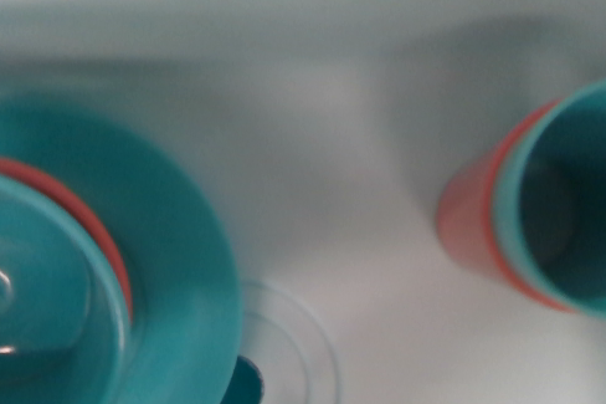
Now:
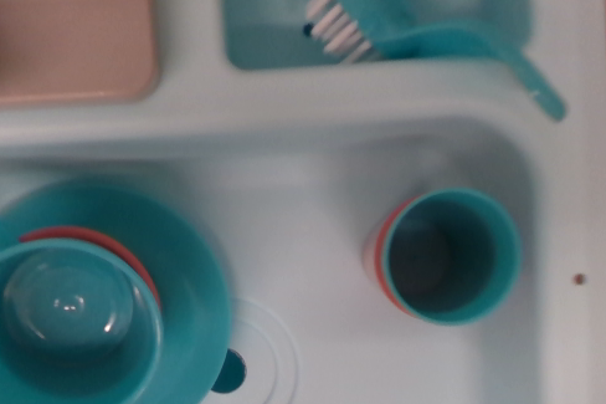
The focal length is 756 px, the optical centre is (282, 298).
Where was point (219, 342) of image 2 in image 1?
[225, 346]
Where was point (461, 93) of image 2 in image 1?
out of view
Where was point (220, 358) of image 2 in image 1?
[226, 370]
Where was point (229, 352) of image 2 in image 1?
[239, 361]
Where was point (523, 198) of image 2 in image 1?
out of view
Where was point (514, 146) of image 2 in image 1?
out of view
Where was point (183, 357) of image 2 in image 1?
[171, 369]
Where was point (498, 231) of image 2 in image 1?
out of view
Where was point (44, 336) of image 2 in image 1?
out of view
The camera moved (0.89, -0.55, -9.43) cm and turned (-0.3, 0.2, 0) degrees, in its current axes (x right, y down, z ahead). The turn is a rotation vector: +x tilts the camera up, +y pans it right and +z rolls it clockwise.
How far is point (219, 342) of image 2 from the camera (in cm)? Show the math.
In image 1: (225, 346)
Lens distortion: small
Without the rotation = (225, 346) rotated by (0.3, -0.2, 0) degrees = (222, 342)
Disparity in x = 222 - 219 = 3 px, too small to triangulate
Estimated depth ~ 28.2 cm
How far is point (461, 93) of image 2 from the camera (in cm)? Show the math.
In image 1: out of view, so can't triangulate
Estimated depth ~ 22.7 cm
